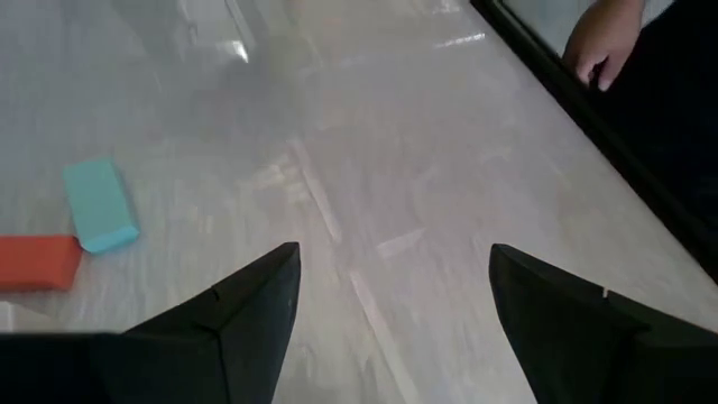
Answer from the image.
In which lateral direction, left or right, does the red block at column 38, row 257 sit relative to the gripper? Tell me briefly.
Left, as far as I can tell.
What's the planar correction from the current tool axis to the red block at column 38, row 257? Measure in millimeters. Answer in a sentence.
The sideways and vertical offset from the gripper's axis to the red block at column 38, row 257 is 197 mm to the left and 50 mm down.
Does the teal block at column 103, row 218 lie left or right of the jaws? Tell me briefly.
Easy: left.
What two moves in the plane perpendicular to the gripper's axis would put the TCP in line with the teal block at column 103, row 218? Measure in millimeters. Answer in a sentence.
It's 170 mm to the left and 35 mm down in the gripper's frame.
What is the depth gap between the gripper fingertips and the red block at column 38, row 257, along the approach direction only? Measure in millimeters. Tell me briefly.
Roughly 89 mm.
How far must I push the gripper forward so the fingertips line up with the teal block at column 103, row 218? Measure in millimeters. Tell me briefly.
112 mm ahead.
